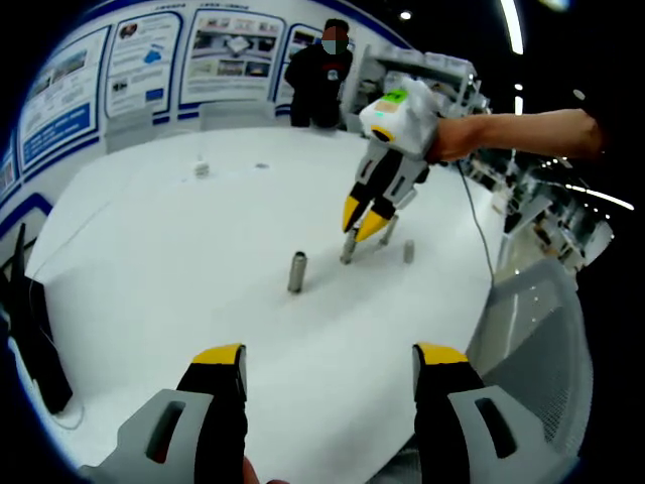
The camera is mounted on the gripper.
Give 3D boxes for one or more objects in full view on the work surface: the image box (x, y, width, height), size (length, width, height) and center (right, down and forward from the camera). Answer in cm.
metal cylinder: [287, 251, 20, 42]; [1.4, 1.3, 5.8]; [-2.9, 3.8, 23.3] cm

